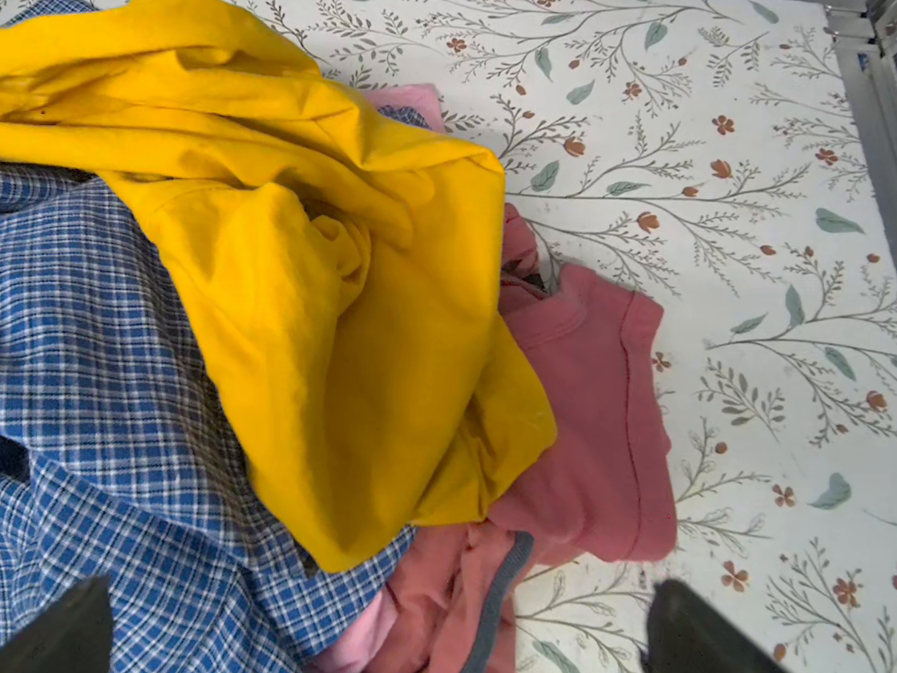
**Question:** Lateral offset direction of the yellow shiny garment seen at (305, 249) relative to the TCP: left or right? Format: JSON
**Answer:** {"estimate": "left"}

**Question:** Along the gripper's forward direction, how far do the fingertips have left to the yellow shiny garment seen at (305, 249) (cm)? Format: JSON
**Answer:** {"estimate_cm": 10.7}

